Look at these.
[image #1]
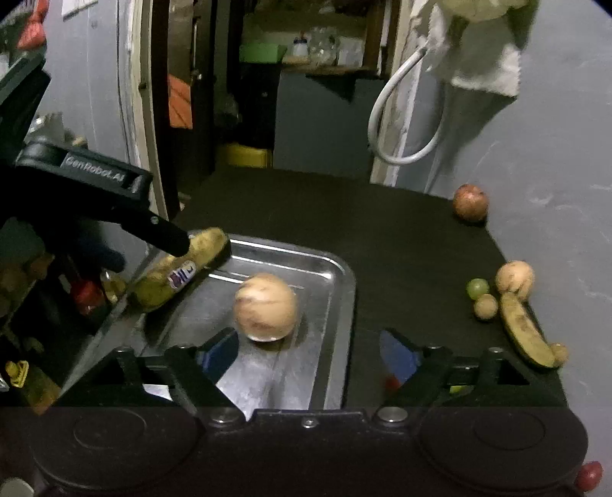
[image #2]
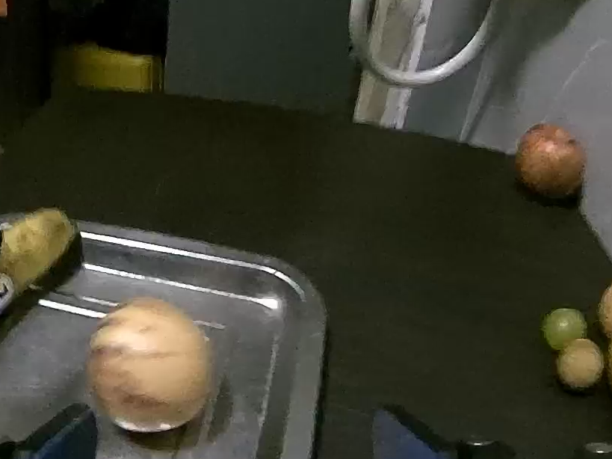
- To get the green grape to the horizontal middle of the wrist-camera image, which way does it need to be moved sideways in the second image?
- Left.
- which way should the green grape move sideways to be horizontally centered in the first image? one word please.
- Left.
